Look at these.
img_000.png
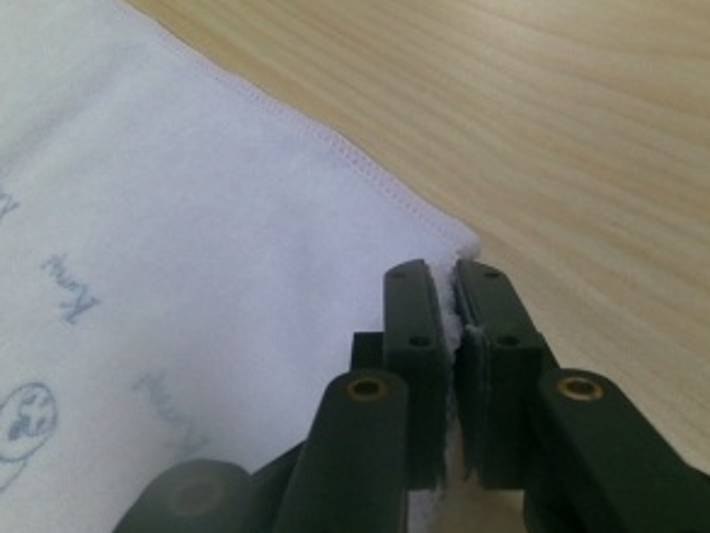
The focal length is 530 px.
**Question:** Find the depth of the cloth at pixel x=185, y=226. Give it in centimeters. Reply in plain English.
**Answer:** Approximately 16cm.

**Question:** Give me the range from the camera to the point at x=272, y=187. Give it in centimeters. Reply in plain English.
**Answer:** Estimated at 16cm.

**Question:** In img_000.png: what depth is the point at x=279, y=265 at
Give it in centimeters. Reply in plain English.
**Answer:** 14cm from the camera.

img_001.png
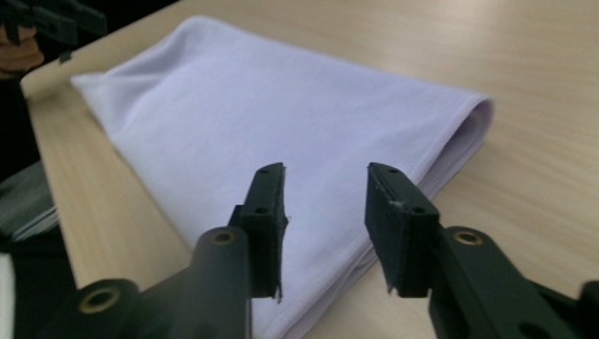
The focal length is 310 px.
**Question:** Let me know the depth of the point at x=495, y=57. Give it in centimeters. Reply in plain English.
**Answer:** Depth: 27cm.

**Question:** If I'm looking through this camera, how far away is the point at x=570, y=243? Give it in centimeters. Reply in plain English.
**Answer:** About 16cm from the camera.

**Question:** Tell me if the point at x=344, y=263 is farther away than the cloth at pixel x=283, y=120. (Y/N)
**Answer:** N.

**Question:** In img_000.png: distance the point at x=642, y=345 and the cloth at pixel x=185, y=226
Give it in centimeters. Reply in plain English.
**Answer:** Roughly 13cm in a straight line.

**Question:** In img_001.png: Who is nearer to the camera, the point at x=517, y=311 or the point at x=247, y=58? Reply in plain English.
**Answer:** The point at x=517, y=311 is in front.

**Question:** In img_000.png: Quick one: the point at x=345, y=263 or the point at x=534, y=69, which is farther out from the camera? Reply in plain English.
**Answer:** That would be the point at x=534, y=69.

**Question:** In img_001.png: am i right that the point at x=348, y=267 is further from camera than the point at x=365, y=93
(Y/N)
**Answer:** N.

